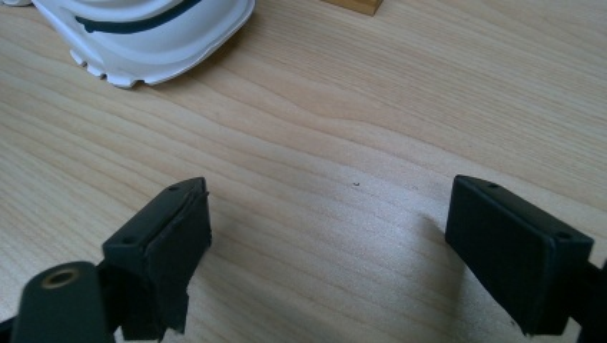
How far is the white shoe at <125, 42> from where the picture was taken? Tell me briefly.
Roughly 11.3 cm.
